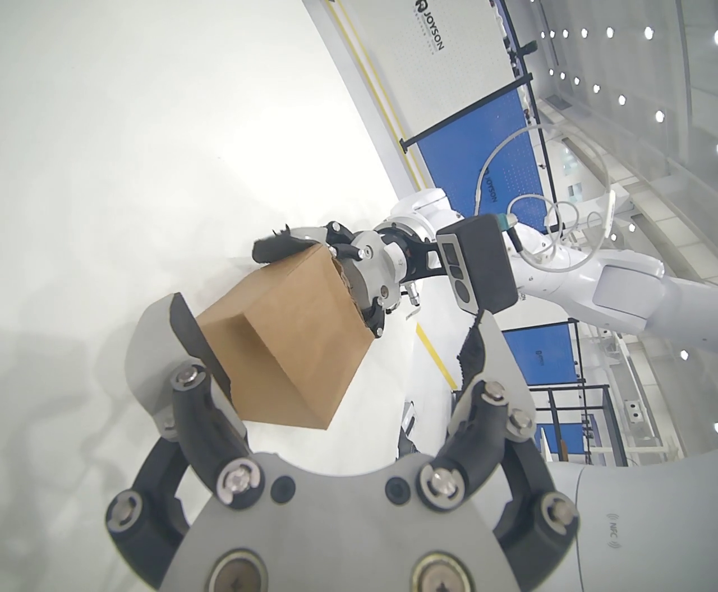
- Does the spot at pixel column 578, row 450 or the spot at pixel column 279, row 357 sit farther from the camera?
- The spot at pixel column 578, row 450 lies farther out.
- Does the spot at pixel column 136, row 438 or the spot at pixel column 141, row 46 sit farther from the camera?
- The spot at pixel column 141, row 46 lies farther out.
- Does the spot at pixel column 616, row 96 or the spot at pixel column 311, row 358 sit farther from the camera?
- The spot at pixel column 616, row 96 lies farther out.
